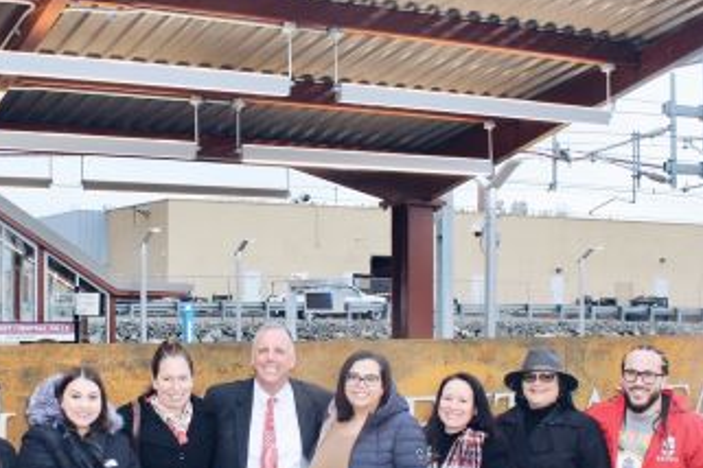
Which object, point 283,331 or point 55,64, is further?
point 55,64

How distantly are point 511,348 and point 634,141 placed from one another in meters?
16.3

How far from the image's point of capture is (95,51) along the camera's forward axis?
882cm

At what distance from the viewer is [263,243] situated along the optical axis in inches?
1631

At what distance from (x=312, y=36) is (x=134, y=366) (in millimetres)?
4152

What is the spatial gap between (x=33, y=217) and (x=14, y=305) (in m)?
1.23

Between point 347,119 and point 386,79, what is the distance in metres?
1.05

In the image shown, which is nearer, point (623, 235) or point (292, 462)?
point (292, 462)

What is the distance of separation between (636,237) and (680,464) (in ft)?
149

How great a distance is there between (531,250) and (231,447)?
4299cm

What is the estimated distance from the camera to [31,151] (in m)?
8.76

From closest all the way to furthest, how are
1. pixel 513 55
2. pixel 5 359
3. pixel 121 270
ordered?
1. pixel 5 359
2. pixel 513 55
3. pixel 121 270

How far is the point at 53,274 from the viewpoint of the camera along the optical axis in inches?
602

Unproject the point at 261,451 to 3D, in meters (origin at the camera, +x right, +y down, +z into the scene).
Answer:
(-0.36, 0.89, 4.46)

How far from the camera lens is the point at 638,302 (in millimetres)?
37045

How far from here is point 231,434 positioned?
4428 millimetres

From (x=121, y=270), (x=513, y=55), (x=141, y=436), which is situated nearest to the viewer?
(x=141, y=436)

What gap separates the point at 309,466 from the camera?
4496 mm

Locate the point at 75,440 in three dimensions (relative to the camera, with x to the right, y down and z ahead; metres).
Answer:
(-1.04, 0.78, 4.07)

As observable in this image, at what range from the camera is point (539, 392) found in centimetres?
453

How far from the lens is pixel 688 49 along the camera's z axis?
8937mm

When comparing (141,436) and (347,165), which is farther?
(347,165)

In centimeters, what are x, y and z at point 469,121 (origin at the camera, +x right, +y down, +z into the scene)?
(111, -107, 1085)
